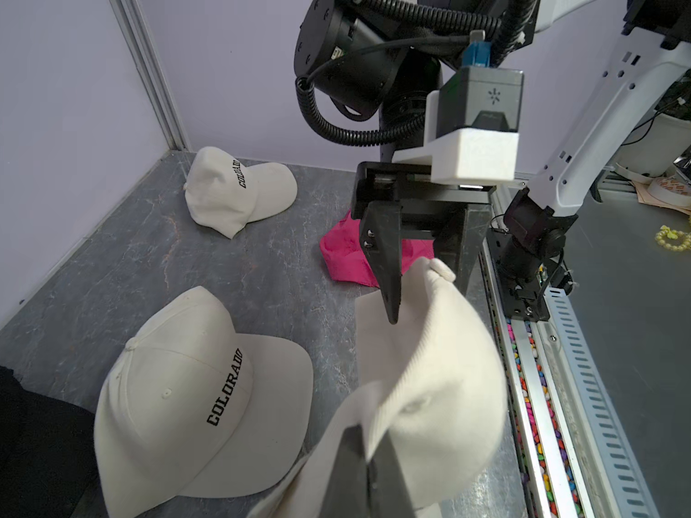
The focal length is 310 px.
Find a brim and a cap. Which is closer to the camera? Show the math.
Brim: pixel (273, 179), depth: about 64.8 cm
Cap: pixel (234, 194), depth: about 57.7 cm
Depths: 57.7 < 64.8
Closer to the camera: cap
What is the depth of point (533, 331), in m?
0.48
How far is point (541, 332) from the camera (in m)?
0.48
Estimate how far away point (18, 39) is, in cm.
44.1
